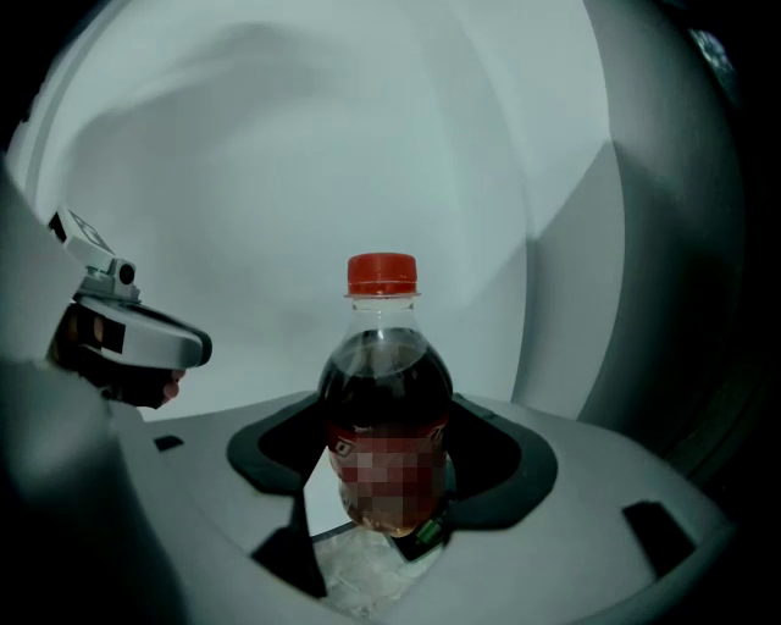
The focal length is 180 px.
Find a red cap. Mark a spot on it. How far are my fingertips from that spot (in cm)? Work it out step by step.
Where the fingertips would meet: pixel (379, 392), depth ≈ 10.7 cm
Red cap: pixel (372, 274), depth ≈ 6.6 cm
Ahead = object depth - fingertip depth = 6.6 - 10.7 = -4.1 cm
Right of the fingertips ≈ 0.0 cm
Down from the fingertips ≈ -6.5 cm
Total distance = sqrt(ahead^2 + right^2 + down^2) = sqrt((-4.1)^2 + 0.0^2 + (-6.5)^2) = 7.7 cm
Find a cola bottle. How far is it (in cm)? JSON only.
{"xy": [386, 387], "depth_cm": 5.9}
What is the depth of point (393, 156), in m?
0.287
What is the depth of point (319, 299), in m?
0.277
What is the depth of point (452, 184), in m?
0.361
